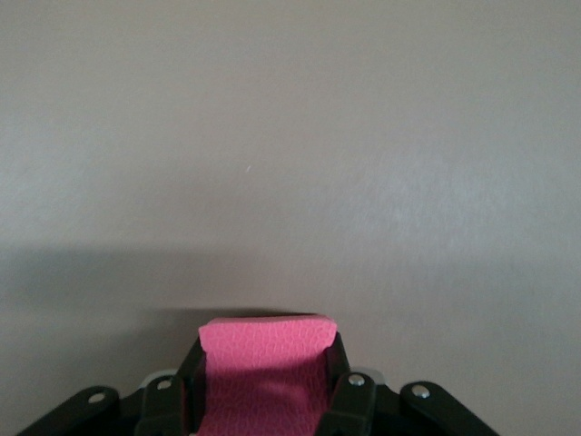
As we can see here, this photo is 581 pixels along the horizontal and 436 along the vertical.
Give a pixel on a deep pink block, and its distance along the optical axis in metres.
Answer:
(263, 364), 0.144 metres

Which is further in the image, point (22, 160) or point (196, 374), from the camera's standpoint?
point (22, 160)

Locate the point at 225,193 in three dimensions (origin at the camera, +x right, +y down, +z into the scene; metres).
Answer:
(-0.039, -0.015, 0.204)

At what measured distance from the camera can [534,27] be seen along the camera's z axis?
22.2 centimetres

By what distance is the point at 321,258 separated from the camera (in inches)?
8.04

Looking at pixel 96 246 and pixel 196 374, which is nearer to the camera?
pixel 196 374

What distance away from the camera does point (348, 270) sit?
0.205m

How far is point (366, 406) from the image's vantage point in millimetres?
100

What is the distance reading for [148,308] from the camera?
0.649 feet

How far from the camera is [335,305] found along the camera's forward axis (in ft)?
0.666

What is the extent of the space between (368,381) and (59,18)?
254mm

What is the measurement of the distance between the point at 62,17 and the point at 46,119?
62 mm

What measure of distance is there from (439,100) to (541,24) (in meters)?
0.086

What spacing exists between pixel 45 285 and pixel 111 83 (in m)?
0.122

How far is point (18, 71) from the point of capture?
0.202 metres

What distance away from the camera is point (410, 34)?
217 millimetres

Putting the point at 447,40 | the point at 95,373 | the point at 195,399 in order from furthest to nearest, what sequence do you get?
the point at 447,40, the point at 95,373, the point at 195,399

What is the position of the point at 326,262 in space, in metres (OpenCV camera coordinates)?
(0.019, 0.025, 0.204)
